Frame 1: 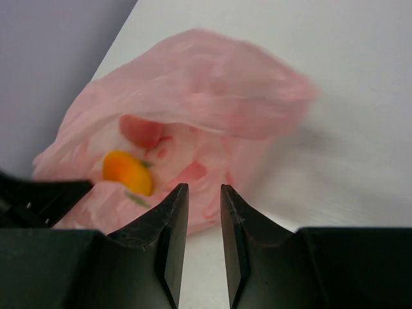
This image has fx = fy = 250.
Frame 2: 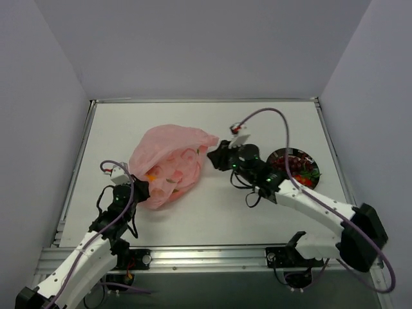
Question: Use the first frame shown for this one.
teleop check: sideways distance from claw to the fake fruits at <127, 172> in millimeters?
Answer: Left: 118 millimeters

